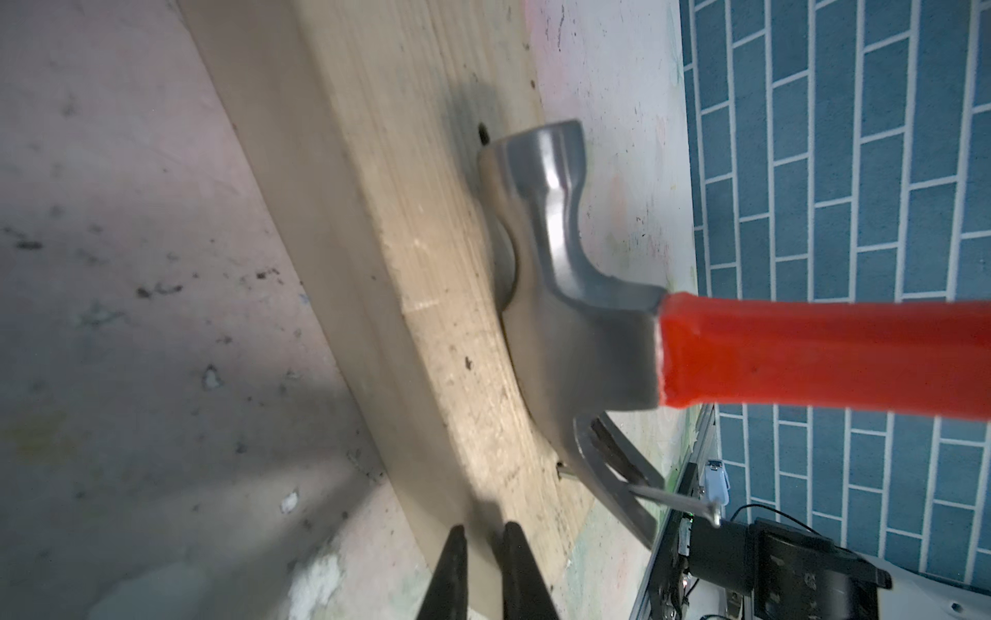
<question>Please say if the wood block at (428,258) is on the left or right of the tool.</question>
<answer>I'm going with left.</answer>
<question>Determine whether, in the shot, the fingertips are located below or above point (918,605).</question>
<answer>In the shot, the fingertips are above point (918,605).</answer>
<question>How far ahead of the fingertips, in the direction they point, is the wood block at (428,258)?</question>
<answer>About 0.4 in, forward only.</answer>
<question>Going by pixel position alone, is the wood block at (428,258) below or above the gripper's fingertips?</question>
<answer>In the 2D image, the wood block at (428,258) is above the gripper's fingertips.</answer>
